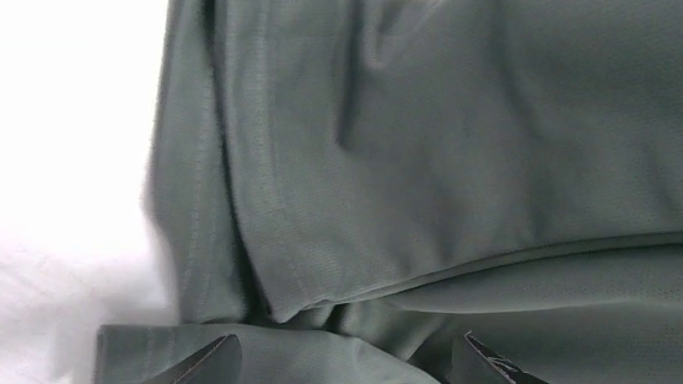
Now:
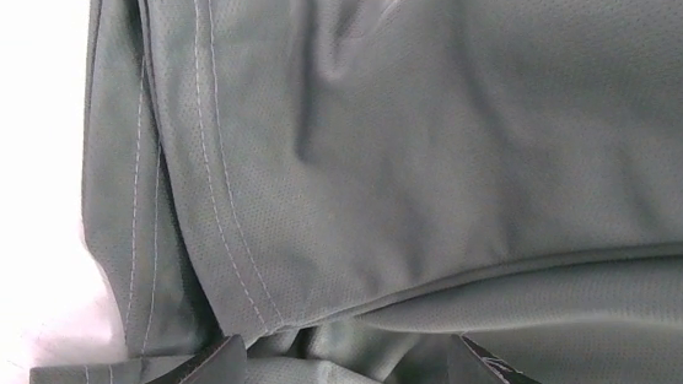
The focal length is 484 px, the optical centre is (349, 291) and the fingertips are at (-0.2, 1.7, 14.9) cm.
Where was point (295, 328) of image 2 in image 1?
[331, 304]
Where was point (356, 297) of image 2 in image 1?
[389, 277]
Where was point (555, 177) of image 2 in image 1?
[583, 169]
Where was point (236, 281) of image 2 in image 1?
[282, 256]
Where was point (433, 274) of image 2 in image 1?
[462, 257]
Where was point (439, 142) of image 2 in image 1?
[473, 135]
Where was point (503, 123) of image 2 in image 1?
[535, 118]
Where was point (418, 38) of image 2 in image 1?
[458, 37]
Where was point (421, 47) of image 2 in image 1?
[461, 45]
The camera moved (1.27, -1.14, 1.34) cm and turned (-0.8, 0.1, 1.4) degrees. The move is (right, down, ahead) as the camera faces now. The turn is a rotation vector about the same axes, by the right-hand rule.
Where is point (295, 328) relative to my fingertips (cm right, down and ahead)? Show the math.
In image 1: (331, 304)
Lens distortion: small
Corrected for the turn = (331, 304) rotated by (0.8, -0.1, -1.4) degrees = (330, 298)
Shift in x = 330 - 295 = 35 px
Pixels from centre = 330 - 349 = -19 px
Depth = (focal length · move right - pixels from centre · move ahead) / shift = (484 · 1.27 - (-19) · 1.34) / 35 = (614.68 - (-25.46)) / 35 = 640.14 / 35 = 18.3 cm
Right of the camera = (x - centre x) · depth / focal length = (295 - 349) · 18.3 / 484 = -2.0 cm
Down from the camera = (y - centre y) · depth / focal length = (328 - 291) · 18.3 / 484 = 1.4 cm
From the fingertips = (right, down, depth) - fingertips = (-2.0, 1.4, 18.3) - (-0.2, 1.7, 14.9) = (-1.8, -0.3, 3.4) cm
Would closing now pinch that exact spot? no
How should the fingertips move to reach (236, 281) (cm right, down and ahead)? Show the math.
In image 1: (282, 256)
Lens distortion: small
Corrected for the turn = (282, 256) rotated by (0.8, -0.1, -1.4) degrees = (280, 251)
Shift in x = 280 - 236 = 44 px
Pixels from centre = 280 - 349 = -69 px
Depth = (focal length · move right - pixels from centre · move ahead) / shift = (484 · 1.27 - (-69) · 1.34) / 44 = (614.68 - (-92.46)) / 44 = 707.14 / 44 = 16.1 cm
Right of the camera = (x - centre x) · depth / focal length = (236 - 349) · 16.1 / 484 = -3.8 cm
Down from the camera = (y - centre y) · depth / focal length = (281 - 291) · 16.1 / 484 = -0.3 cm
From the fingertips = (right, down, depth) - fingertips = (-3.8, -0.3, 16.1) - (-0.2, 1.7, 14.9) = (-3.6, -2.0, 1.2) cm
Would closing now pinch that exact spot? no
